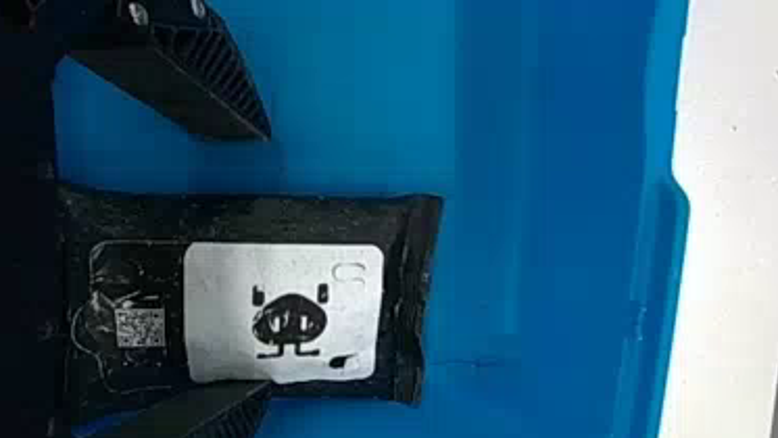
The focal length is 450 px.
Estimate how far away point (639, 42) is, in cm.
16.0
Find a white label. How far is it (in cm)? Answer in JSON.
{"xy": [280, 299], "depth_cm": 15.9}
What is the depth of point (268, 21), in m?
0.175
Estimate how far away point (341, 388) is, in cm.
17.8
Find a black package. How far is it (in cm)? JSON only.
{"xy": [232, 286], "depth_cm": 15.4}
